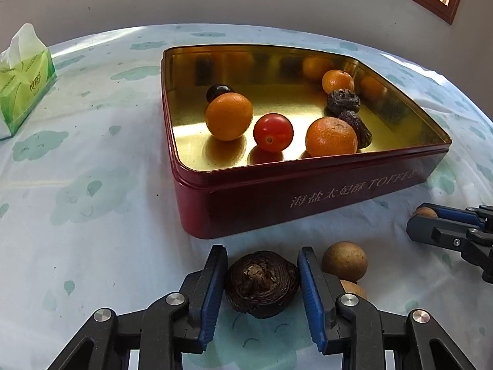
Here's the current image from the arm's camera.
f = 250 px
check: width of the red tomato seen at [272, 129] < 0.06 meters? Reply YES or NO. YES
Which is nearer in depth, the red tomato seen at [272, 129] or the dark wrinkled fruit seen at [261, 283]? dark wrinkled fruit
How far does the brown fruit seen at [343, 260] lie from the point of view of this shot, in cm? 11.7
